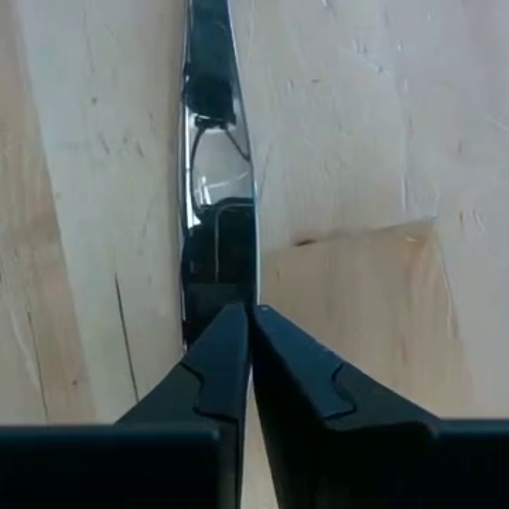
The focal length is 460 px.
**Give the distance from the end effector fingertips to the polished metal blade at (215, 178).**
about 1.7 in

